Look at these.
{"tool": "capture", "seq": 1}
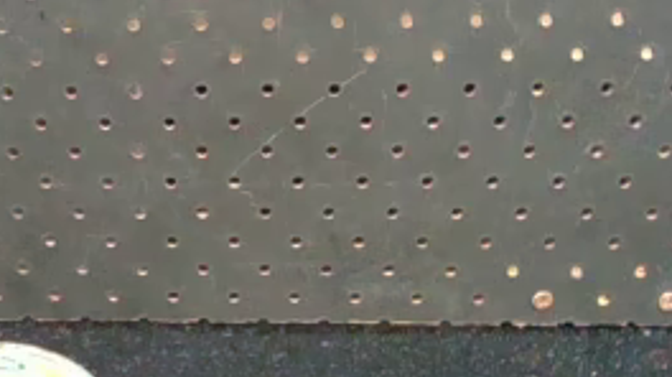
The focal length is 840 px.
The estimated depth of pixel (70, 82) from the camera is 32.0 cm.
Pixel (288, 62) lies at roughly 32.8 cm from the camera.
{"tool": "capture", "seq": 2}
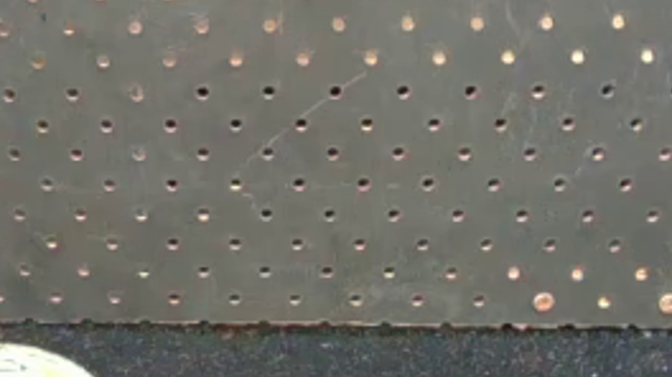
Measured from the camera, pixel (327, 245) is 35.5 cm away.
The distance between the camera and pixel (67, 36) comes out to 31.4 cm.
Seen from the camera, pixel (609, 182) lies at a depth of 36.1 cm.
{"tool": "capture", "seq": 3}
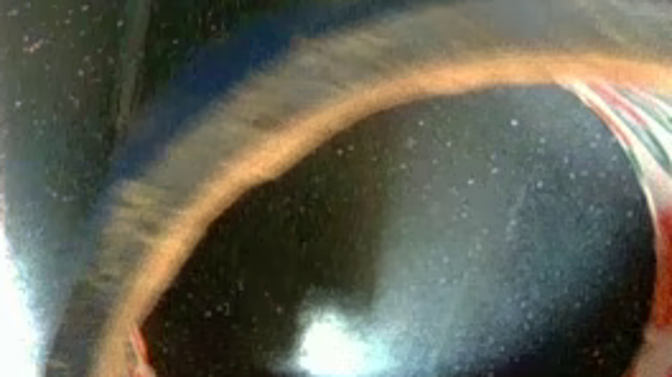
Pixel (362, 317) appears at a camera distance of 12.8 cm.
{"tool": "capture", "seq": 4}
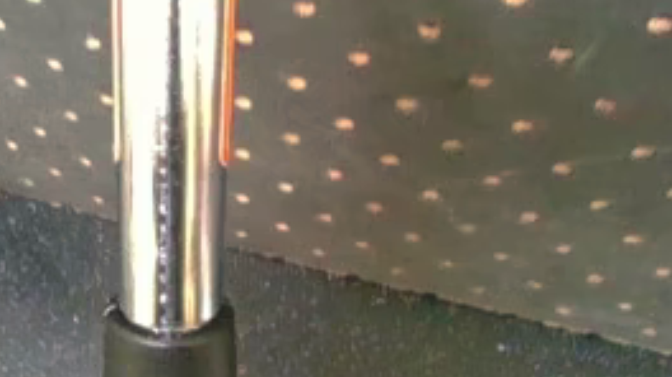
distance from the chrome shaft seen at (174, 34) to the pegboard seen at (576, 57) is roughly 12.8 cm
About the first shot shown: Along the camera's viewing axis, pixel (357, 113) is 33.8 cm out.
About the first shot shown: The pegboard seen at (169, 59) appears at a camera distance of 32.1 cm.
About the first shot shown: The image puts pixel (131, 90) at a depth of 32.4 cm.
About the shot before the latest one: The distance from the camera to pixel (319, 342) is 12.7 cm.
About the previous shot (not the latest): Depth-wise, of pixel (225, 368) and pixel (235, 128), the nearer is pixel (235, 128).
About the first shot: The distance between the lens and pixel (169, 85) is 32.5 cm.
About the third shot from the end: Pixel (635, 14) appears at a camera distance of 34.0 cm.
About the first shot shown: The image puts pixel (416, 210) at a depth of 35.4 cm.
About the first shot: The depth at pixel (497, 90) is 34.2 cm.
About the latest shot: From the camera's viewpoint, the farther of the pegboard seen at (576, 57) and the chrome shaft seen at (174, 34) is the pegboard.
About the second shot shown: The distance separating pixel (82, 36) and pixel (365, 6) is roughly 10.8 cm.
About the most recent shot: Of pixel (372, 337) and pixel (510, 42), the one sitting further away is pixel (372, 337).
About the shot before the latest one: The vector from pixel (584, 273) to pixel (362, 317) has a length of 3.2 cm.
